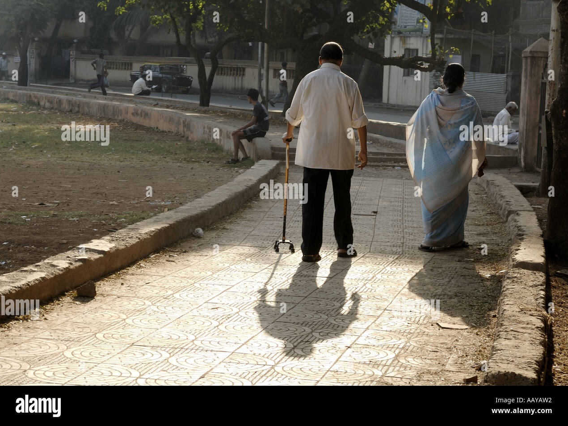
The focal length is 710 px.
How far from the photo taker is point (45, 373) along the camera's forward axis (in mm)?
3496

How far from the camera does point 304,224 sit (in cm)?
622

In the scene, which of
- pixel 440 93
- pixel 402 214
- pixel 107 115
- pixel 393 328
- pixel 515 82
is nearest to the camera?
pixel 393 328

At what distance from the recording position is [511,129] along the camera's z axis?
1660 cm

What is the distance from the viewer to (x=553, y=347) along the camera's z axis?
171 inches

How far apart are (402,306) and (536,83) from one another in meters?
8.83

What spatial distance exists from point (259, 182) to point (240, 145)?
374 centimetres

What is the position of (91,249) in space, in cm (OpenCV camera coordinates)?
(-149, 28, 550)

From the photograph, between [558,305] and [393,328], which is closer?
[393,328]

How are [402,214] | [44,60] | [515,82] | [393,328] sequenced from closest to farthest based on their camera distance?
[393,328] → [402,214] → [515,82] → [44,60]

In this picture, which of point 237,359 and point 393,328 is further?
point 393,328

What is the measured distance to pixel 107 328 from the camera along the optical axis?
4.28 meters

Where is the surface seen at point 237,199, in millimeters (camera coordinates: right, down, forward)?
(-567, -162, 8562)

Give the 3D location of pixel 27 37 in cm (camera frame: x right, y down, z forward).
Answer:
(-1429, -977, 3940)

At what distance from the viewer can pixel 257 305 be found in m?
4.86

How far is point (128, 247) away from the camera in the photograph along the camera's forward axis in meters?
5.87

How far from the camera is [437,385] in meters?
3.49

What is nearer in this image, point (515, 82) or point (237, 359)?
point (237, 359)

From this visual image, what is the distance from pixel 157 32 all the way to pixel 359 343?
46893mm

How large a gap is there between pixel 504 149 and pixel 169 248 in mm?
9721

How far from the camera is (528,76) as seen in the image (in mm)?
12478

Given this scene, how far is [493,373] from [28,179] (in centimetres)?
891

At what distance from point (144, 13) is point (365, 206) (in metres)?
37.3
